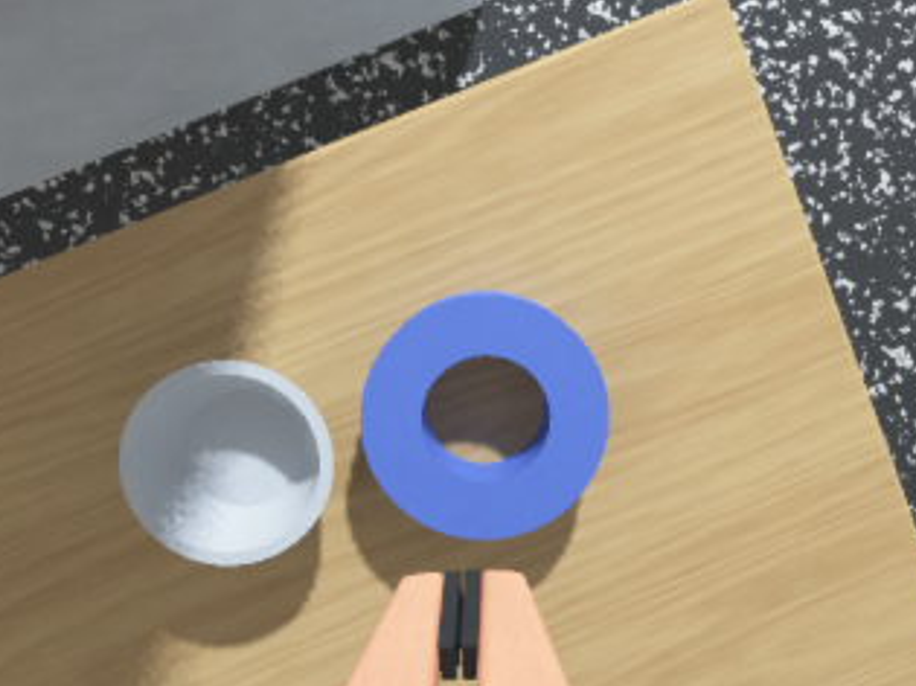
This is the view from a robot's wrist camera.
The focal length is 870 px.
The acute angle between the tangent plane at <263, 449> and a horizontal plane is 0°.
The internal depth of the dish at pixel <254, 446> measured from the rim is 1.6 cm.
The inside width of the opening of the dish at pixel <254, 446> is 4.4 cm.
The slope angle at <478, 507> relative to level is 0°.
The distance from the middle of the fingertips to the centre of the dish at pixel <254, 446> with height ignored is 5.8 cm.
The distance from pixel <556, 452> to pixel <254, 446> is 7.9 cm.
